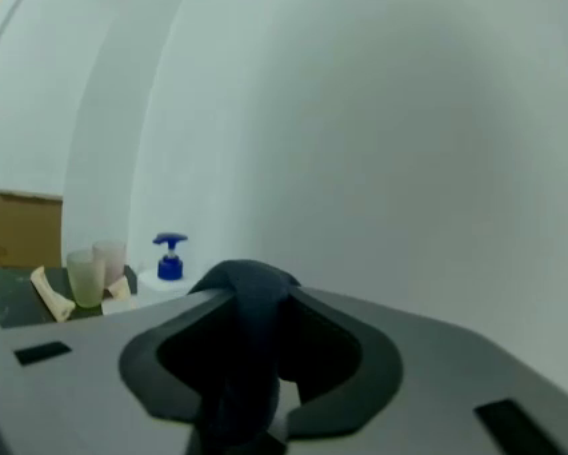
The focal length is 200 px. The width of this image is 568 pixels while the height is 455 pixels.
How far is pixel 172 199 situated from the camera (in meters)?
0.339

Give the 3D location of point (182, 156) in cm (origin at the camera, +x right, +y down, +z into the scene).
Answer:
(-18.5, -12.5, 32.0)

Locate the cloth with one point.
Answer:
(238, 367)

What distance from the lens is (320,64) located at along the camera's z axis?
0.533 feet

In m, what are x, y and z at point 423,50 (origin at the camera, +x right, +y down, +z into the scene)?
(0.120, -0.135, 0.109)

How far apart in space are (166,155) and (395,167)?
41.5 cm

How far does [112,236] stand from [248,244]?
1.802 feet

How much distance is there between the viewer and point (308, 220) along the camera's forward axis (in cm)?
18.3

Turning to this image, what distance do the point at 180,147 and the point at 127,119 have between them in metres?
0.350

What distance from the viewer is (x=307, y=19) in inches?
6.43

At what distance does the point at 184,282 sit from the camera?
0.218m

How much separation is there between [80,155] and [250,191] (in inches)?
22.21

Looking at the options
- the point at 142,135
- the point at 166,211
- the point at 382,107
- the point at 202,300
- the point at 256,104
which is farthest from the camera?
the point at 142,135

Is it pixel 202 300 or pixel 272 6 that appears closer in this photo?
pixel 202 300

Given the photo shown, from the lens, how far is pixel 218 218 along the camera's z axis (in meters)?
0.258

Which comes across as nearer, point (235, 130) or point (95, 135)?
point (235, 130)

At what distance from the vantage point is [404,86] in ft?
0.408

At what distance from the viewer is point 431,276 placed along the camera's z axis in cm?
12.9
